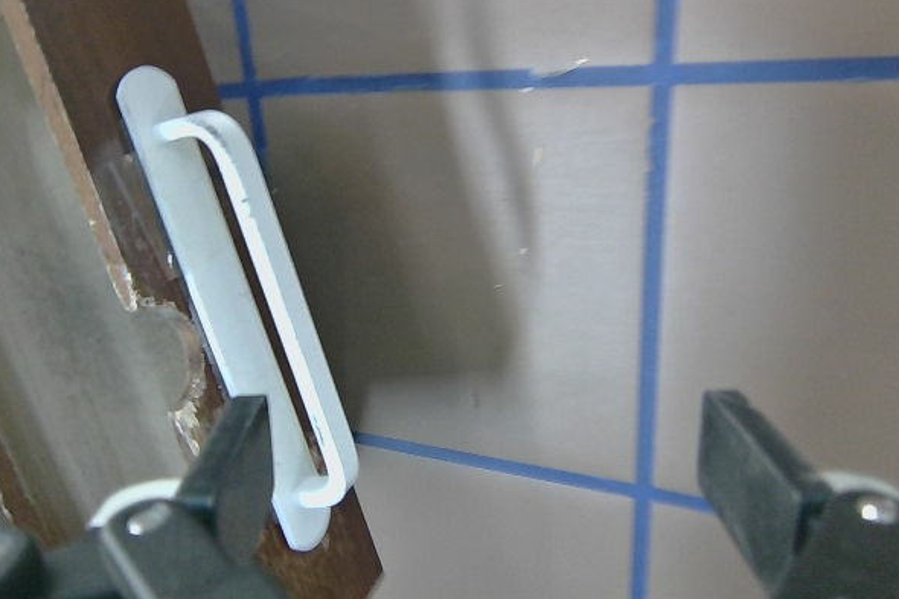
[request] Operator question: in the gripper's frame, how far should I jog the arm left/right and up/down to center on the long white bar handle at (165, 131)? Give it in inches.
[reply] left 4.3 in; up 2.1 in
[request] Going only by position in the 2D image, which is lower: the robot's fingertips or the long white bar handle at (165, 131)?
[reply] the robot's fingertips
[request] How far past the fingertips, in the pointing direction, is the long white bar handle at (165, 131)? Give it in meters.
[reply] 0.106 m
